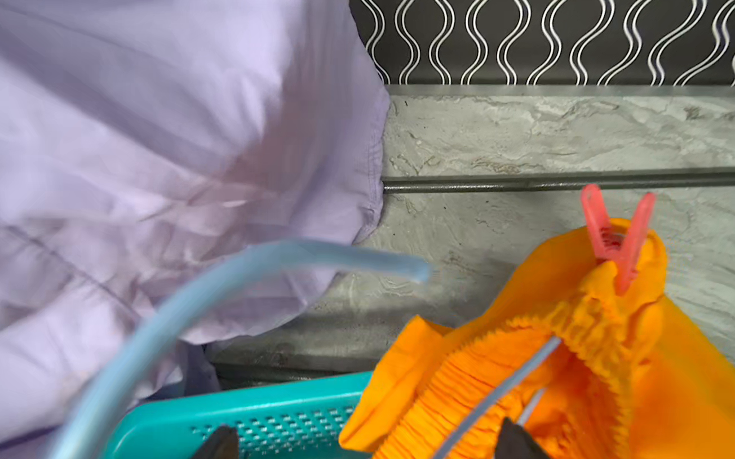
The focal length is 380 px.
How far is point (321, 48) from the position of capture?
21.6 cm

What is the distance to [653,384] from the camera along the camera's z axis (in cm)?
19.4

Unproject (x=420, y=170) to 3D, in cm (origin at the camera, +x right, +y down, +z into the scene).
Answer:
(6.0, -6.2, 43.0)

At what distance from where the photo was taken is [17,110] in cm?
10.6

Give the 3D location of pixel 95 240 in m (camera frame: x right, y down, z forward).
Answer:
(-0.112, 0.004, 0.157)

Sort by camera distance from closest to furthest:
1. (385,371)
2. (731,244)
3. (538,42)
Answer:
(385,371), (731,244), (538,42)

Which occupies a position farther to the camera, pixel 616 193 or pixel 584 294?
pixel 616 193

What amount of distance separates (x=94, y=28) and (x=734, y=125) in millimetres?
551

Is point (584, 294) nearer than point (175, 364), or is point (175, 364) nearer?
point (584, 294)

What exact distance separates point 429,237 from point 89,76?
0.314m

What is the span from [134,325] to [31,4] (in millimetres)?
146

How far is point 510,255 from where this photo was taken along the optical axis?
36.6cm

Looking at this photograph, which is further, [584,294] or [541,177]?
[541,177]

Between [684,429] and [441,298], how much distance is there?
19.8cm

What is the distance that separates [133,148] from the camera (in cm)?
12.9

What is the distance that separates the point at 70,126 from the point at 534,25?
449 mm

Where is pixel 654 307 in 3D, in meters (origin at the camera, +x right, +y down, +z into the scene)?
(0.157, 0.040, 0.204)

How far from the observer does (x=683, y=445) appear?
176 mm

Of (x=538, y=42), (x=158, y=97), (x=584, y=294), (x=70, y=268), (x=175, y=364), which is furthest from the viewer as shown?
(x=538, y=42)

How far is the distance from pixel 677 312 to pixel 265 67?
258 millimetres

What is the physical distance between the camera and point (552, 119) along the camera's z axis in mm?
438

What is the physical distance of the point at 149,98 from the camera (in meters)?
0.134

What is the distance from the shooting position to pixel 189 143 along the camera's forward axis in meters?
0.145
